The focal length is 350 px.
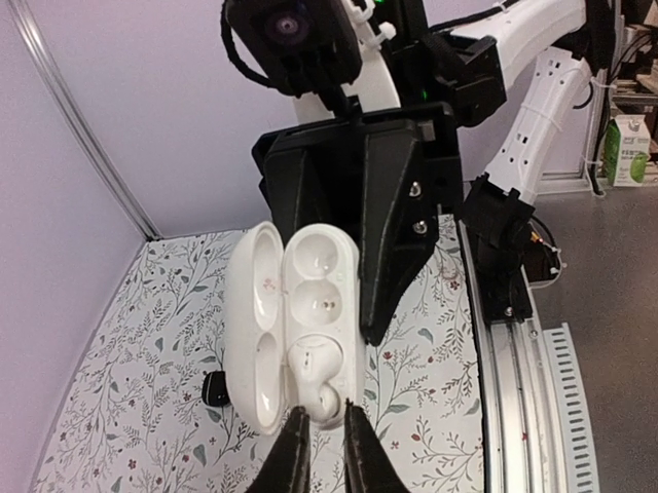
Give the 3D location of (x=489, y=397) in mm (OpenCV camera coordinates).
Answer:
(194, 185, 357)

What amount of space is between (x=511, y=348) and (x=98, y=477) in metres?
0.64

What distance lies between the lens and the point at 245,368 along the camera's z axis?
0.09 meters

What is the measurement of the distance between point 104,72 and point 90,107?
3.95 inches

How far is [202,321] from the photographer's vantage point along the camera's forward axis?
562mm

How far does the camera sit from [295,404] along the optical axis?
102mm

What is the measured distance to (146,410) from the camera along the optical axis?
0.46 metres

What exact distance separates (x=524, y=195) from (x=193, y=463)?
541 millimetres

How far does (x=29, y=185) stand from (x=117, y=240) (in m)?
0.27

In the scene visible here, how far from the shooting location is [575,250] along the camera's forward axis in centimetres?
45.9

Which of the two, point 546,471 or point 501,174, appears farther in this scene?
point 501,174

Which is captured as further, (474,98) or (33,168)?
(33,168)

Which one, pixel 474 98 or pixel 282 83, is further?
pixel 474 98

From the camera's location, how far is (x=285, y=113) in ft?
1.91

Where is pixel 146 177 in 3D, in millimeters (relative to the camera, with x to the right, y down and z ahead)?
(-411, -148, 723)

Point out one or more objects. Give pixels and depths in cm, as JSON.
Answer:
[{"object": "open charging case", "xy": [319, 308], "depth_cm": 10.7}, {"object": "flowered desk", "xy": [134, 339], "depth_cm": 57.3}, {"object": "lid", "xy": [252, 318], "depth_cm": 9.6}]

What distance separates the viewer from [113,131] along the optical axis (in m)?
0.65

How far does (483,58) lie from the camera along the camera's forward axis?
22.0 cm
